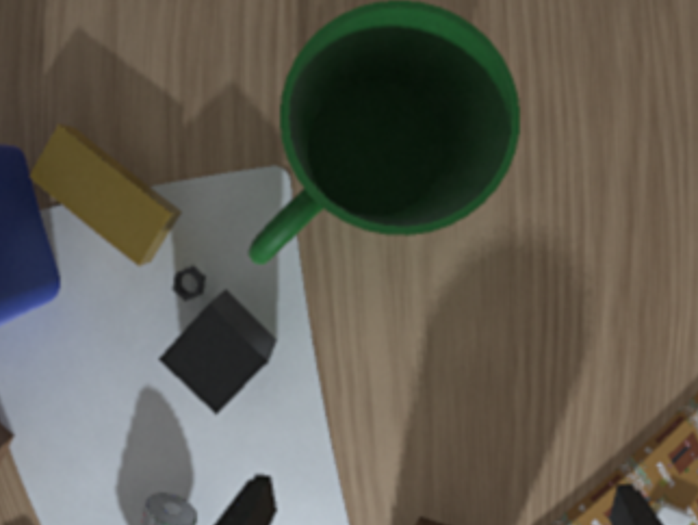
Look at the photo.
<question>what depth is the mug at column 393, row 122 at</question>
<answer>26.8 centimetres.</answer>
<question>What's the z-distance of the nut at column 181, row 289 from the camera?</question>
<answer>27.3 centimetres.</answer>
<question>Need depth of the surface at column 187, row 66 from the camera.</question>
<answer>26.6 centimetres.</answer>
<question>how far apart the mug at column 393, row 122 and the block at column 220, row 352</question>
<answer>14.6 centimetres.</answer>
<question>farther from camera: the block at column 220, row 352 than the plug at column 670, row 515? Reply YES or NO.</question>
<answer>NO.</answer>
<question>What's the distance to the surface at column 636, row 354 from the camera position?</question>
<answer>29.3 centimetres.</answer>
